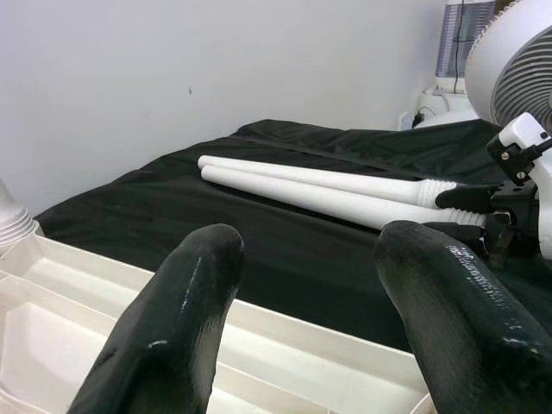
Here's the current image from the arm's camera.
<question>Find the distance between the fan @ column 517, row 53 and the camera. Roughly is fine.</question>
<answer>Estimated at 57 centimeters.</answer>
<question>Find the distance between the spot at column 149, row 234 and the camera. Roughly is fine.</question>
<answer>Estimated at 38 centimeters.</answer>
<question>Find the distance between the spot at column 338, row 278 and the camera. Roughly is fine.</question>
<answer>Estimated at 30 centimeters.</answer>
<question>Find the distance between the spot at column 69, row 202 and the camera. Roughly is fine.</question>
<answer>Estimated at 44 centimeters.</answer>
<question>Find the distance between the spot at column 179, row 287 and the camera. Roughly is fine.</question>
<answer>Estimated at 7 centimeters.</answer>
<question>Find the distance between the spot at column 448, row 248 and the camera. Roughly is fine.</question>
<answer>Estimated at 8 centimeters.</answer>
